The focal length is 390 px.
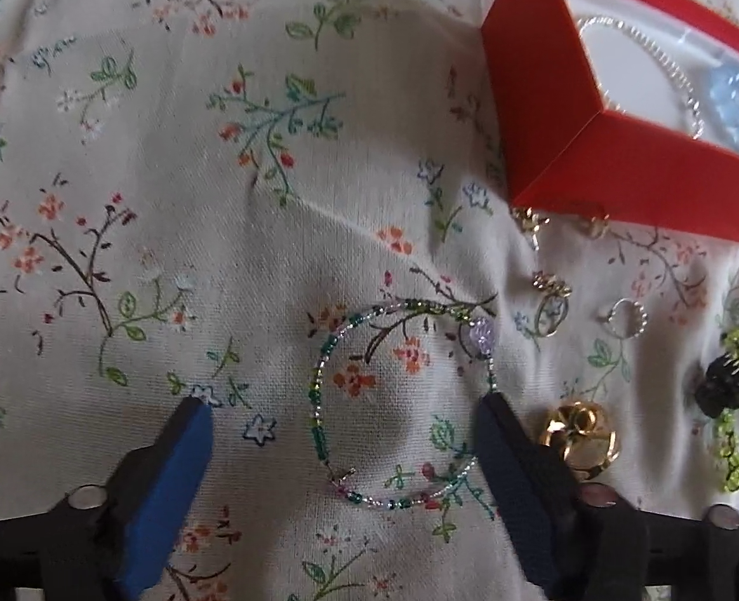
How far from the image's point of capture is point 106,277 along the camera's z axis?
13.0cm

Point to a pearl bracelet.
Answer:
[676, 74]

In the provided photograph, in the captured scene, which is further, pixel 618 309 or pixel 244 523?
pixel 618 309

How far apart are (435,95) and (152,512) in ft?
0.511

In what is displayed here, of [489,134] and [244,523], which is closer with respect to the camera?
[244,523]

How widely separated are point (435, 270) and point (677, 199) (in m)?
0.099

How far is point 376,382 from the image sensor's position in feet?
0.445

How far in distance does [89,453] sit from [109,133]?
0.358 feet

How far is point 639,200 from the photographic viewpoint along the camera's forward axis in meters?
0.149

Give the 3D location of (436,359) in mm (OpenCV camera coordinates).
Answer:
(20, 18, 140)

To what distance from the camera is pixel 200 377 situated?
0.128m

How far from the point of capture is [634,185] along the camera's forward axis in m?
0.139

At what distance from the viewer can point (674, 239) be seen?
6.62 inches

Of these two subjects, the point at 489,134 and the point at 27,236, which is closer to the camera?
the point at 27,236

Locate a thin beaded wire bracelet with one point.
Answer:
[315,408]

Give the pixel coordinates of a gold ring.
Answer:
(581, 436)

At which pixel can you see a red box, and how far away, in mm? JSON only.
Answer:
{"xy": [632, 164], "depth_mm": 127}

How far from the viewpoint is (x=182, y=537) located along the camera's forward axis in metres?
0.119

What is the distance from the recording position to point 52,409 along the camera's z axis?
0.119 m

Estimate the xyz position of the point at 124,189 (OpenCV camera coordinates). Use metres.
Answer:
(-0.081, -0.036, 0.137)

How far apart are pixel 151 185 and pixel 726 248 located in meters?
0.247
